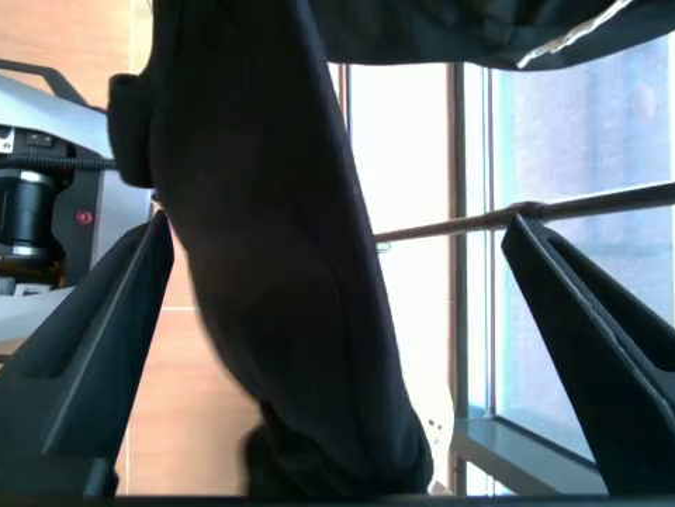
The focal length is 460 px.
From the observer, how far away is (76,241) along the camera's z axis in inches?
34.64

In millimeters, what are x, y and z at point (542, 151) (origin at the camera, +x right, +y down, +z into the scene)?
(560, -280, 1287)

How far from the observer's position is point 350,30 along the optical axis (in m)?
0.61

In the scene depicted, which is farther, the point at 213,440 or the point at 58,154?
the point at 213,440

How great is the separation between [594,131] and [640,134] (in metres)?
0.13

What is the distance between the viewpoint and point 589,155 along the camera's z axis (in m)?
1.13

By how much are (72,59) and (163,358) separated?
80.6 centimetres

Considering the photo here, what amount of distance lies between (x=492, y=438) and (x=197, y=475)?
0.79 meters

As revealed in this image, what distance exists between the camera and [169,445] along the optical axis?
115.5 centimetres

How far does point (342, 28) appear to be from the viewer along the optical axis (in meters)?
0.60

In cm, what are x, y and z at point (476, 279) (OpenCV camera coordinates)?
(41.3, 8.0, 140.0)

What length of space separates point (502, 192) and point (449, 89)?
363mm

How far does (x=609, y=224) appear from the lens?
107.4 centimetres

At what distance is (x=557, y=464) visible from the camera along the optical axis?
1.06m

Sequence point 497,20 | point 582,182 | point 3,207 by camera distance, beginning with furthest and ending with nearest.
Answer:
point 582,182
point 3,207
point 497,20

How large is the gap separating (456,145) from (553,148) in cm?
28.6

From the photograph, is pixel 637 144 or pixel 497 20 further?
pixel 637 144

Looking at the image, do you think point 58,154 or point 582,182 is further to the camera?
point 582,182

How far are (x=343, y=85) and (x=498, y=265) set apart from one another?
71.3 cm

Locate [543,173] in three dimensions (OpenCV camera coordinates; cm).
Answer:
(55.9, -21.6, 127.8)

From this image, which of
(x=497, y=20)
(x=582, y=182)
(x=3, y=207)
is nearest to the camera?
(x=497, y=20)

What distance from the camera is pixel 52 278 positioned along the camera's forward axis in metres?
0.94

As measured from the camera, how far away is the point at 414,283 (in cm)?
138.2
